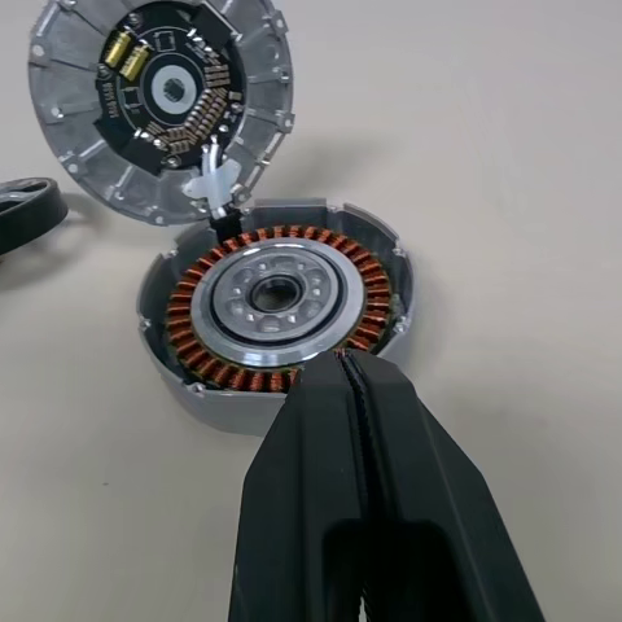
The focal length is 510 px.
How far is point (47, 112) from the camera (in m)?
0.157
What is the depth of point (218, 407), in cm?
15.7
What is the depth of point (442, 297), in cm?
19.5
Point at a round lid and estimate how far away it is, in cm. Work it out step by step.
Location: (162, 100)
Edge pixels: (36, 112), (290, 112)
Apparent size = 290 − 36 = 254 px
Real size ≈ 9.1 cm
Depth = focal length × real size ÷ apparent size = 510 × 9.1 ÷ 254 = 18.3 cm
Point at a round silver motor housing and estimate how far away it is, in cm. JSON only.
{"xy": [231, 411], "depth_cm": 15.6}
